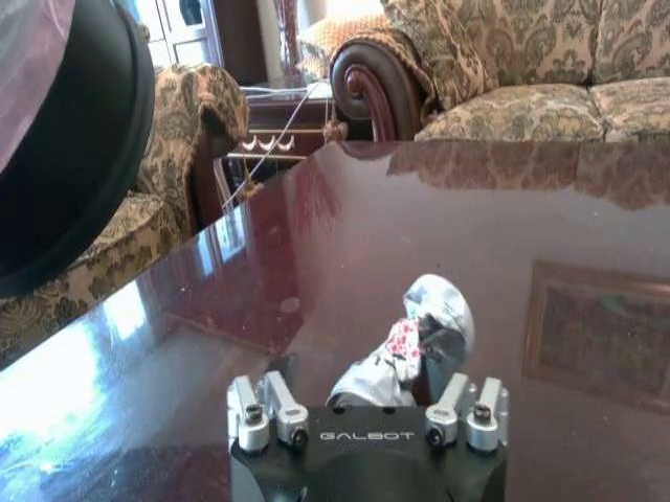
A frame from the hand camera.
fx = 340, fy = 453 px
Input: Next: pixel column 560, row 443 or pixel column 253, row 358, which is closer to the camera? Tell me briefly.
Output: Closer: pixel column 560, row 443
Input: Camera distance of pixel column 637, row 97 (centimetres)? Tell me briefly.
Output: I'd say 101.1 centimeters.
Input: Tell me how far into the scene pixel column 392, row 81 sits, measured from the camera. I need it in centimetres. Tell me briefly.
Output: It's about 117.3 centimeters away.
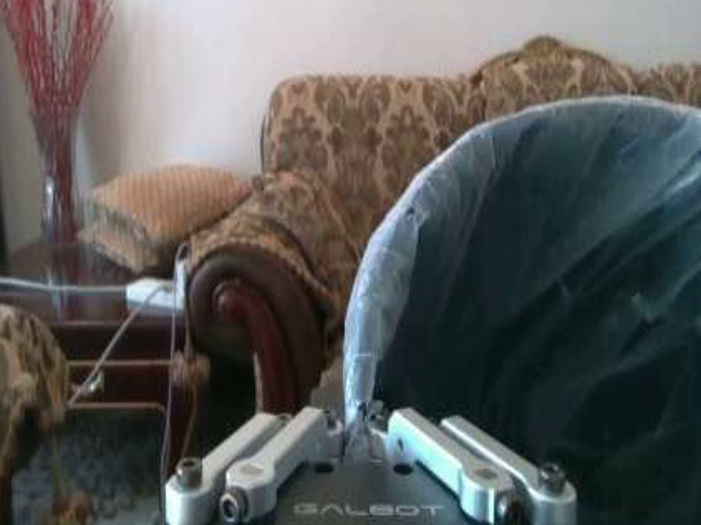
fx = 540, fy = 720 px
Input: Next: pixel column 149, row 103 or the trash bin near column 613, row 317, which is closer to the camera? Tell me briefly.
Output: Closer: the trash bin near column 613, row 317
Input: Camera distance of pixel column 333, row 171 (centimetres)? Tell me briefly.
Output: I'd say 184.3 centimeters.
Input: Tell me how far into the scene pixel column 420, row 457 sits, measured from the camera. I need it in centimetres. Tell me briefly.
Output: It's about 14.9 centimeters away.
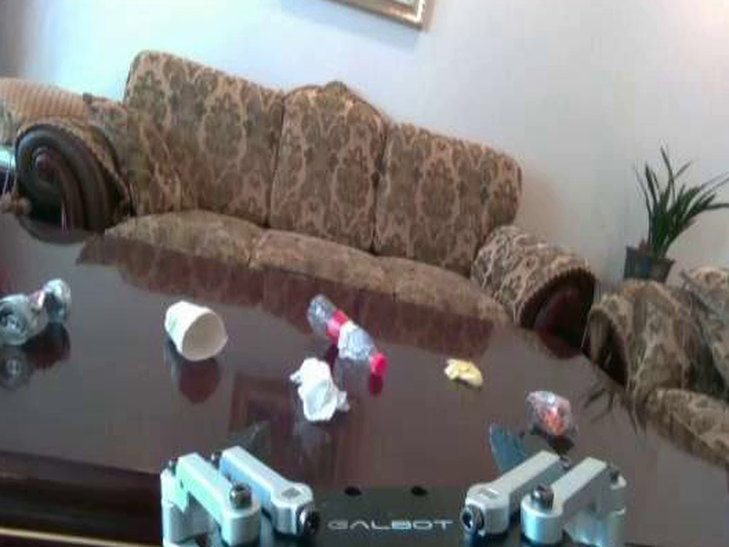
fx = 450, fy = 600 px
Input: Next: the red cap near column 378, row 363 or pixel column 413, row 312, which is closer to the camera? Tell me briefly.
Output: Closer: the red cap near column 378, row 363
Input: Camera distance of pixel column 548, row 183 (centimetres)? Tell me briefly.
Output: I'd say 280.6 centimeters.
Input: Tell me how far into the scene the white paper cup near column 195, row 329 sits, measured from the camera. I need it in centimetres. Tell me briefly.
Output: It's about 75.5 centimeters away.
